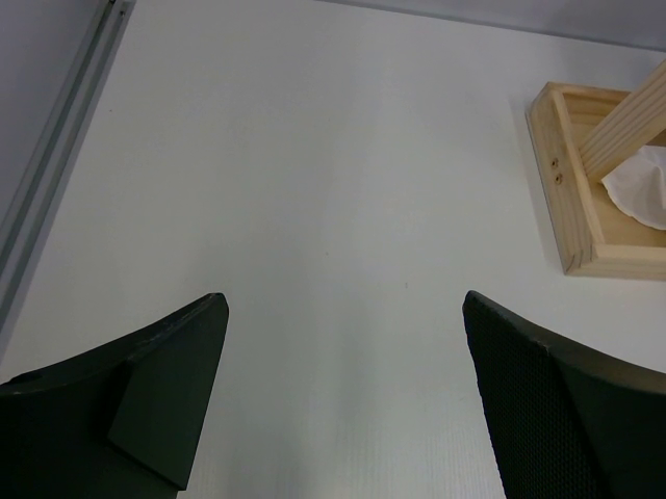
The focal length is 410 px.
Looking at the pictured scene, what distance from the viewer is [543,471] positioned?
0.290 feet

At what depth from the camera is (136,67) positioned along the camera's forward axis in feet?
1.599

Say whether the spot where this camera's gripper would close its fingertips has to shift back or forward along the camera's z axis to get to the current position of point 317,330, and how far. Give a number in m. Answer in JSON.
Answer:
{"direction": "forward", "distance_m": 0.230}

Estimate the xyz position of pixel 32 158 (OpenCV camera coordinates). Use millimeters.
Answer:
(-330, -99, 434)

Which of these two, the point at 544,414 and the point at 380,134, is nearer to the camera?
the point at 544,414

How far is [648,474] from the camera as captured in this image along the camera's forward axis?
6.1 centimetres

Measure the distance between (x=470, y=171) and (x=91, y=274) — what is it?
0.420 m

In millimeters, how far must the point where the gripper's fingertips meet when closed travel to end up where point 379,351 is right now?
244

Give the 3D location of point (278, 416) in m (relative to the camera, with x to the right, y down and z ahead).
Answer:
(-0.051, 0.141, 0.344)

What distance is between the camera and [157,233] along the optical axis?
0.399m

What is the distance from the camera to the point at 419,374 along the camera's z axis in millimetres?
374

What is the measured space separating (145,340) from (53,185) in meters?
0.416

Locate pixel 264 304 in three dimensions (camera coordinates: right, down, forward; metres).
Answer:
(-0.069, 0.051, 0.383)

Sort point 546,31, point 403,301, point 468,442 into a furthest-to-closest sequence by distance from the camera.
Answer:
1. point 546,31
2. point 403,301
3. point 468,442

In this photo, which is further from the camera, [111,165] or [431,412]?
[111,165]

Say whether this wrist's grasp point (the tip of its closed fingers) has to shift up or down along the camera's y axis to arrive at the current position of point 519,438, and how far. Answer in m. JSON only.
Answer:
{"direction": "down", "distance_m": 0.028}

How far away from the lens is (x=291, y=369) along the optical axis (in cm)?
36.1

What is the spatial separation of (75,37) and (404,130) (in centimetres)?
43.4

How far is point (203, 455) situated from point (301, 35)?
1.678 ft

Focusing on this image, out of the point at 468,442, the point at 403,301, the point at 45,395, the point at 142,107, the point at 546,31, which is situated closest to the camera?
the point at 45,395

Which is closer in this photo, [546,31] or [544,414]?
[544,414]

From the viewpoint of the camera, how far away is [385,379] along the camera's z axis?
0.368m

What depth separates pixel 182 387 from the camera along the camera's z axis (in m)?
0.111

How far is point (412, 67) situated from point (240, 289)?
0.381 metres

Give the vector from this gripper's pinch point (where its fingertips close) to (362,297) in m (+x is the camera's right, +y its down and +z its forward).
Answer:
(0.023, 0.028, 0.249)

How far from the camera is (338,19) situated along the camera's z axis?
0.573 m

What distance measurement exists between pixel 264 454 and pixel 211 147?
1.041 ft
